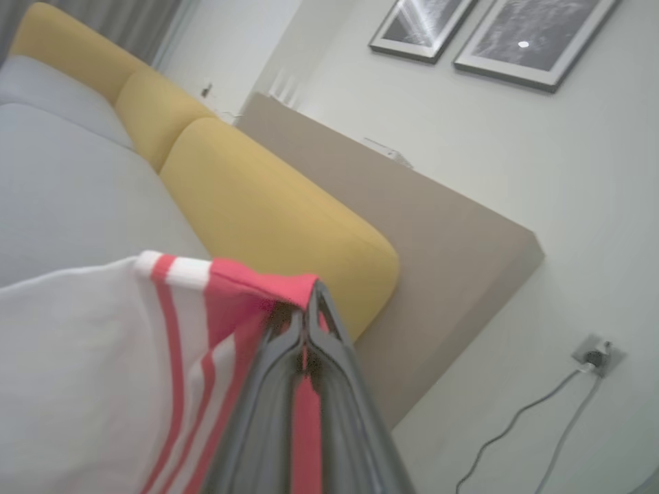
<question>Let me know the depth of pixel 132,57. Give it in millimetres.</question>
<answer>About 2293 mm</answer>
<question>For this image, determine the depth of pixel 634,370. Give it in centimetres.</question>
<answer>About 77.1 cm</answer>
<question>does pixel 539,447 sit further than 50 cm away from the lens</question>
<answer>Yes</answer>
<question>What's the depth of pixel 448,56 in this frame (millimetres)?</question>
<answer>About 1423 mm</answer>
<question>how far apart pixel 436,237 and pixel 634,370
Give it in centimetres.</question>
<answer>About 53.6 cm</answer>
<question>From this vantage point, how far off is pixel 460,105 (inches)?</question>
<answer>About 52.4 in</answer>
